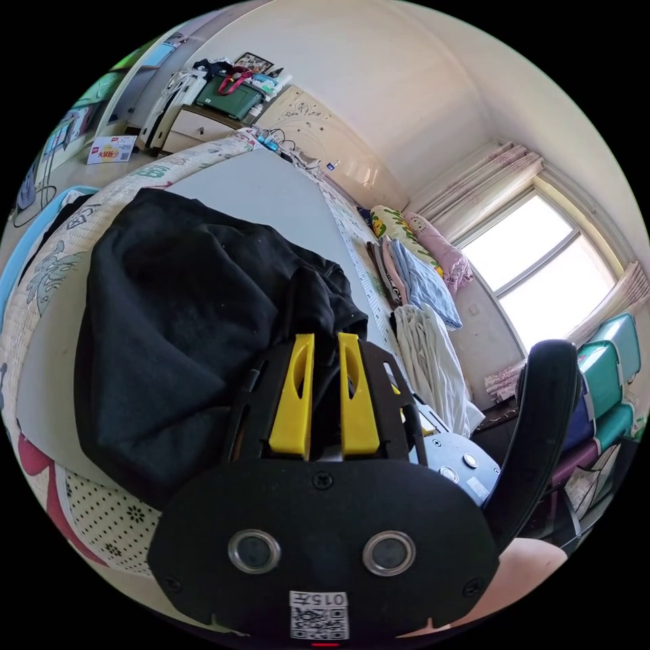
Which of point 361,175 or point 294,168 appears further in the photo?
point 361,175

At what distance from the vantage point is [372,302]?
0.53 meters

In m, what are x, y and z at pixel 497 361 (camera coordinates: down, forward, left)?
(0.278, 1.327, -1.576)

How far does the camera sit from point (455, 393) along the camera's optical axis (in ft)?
1.50

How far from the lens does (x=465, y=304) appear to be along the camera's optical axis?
1.64 m

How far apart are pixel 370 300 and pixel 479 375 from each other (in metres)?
1.66

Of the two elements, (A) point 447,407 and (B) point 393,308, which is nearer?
(A) point 447,407

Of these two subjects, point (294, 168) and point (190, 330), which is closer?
point (190, 330)

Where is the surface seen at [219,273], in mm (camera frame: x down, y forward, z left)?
(-48, 137, 89)

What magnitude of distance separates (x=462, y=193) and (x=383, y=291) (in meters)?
2.31

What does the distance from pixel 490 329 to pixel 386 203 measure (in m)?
2.10

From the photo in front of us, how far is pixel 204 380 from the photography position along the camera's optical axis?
10.9 centimetres

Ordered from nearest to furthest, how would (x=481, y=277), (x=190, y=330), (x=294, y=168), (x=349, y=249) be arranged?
1. (x=190, y=330)
2. (x=349, y=249)
3. (x=294, y=168)
4. (x=481, y=277)

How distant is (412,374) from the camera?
0.47 meters

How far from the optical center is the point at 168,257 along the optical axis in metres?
0.12

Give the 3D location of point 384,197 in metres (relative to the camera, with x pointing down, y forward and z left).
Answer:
(-1.844, 2.165, -0.778)

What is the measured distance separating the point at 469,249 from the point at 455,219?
42.5 centimetres

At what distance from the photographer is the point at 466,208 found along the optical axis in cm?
160.4

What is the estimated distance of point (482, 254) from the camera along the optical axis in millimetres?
1722

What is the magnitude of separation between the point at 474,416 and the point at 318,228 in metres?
0.81

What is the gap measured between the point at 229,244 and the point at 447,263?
1732mm

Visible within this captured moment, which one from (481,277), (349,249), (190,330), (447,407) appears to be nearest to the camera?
(190,330)

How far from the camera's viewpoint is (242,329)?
0.14 meters
